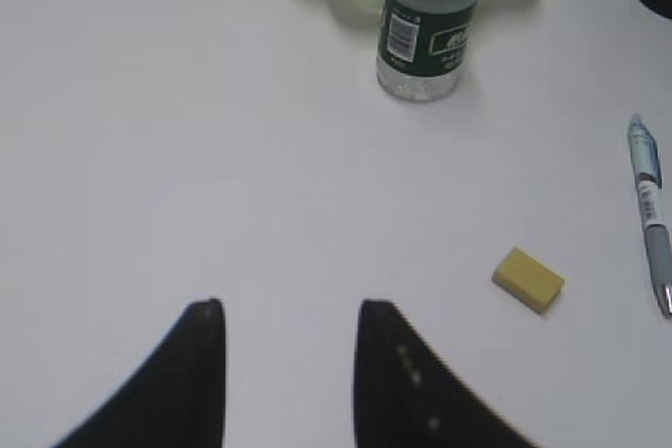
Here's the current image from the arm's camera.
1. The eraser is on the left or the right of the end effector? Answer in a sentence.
The eraser lies to the gripper's right.
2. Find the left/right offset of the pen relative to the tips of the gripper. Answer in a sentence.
The side offset from the fingertips to the pen works out to 0.214 m to the right.
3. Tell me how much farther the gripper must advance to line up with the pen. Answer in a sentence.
Along the tool axis, the pen sits beyond the tool tip by 0.276 m.
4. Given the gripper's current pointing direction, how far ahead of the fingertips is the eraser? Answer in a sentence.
Along the tool axis, the eraser sits beyond the tool tip by 0.239 m.
